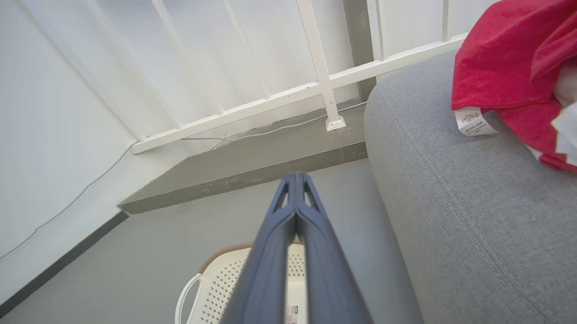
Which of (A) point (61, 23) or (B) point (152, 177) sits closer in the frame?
(A) point (61, 23)

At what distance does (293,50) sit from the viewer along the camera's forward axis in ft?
2.978

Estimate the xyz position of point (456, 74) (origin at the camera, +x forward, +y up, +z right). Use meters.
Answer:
(0.246, 0.100, 0.192)

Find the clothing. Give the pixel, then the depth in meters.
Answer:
(500, 68), 0.214 meters

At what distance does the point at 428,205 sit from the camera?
0.254 meters

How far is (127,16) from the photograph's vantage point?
785 mm

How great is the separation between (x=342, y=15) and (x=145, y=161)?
1033mm

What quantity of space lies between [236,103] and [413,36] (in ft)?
2.622

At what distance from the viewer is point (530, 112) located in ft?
0.637

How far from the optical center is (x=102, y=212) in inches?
36.77

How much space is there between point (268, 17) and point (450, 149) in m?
0.836

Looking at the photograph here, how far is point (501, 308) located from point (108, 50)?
1159 mm

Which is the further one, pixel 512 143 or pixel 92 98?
pixel 92 98

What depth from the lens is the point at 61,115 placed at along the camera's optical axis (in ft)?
2.447

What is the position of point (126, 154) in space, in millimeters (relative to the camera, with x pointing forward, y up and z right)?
(926, 32, -693)

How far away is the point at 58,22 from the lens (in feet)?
2.172

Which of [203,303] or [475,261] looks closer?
[475,261]

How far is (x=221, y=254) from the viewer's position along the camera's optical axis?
0.497 meters
